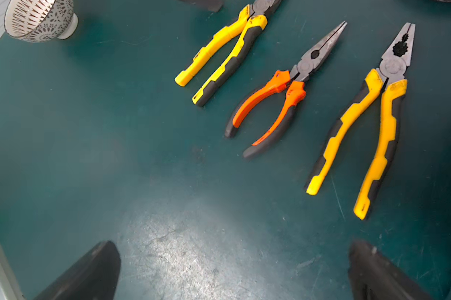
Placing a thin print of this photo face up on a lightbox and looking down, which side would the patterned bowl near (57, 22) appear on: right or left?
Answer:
left
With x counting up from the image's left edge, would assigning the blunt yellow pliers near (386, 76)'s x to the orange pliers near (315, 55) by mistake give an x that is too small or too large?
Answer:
too large
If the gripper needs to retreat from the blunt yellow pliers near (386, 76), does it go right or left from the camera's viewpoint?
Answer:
left
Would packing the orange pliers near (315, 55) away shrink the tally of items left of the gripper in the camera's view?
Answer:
no
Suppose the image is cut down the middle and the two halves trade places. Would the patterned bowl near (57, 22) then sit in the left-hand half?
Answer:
no
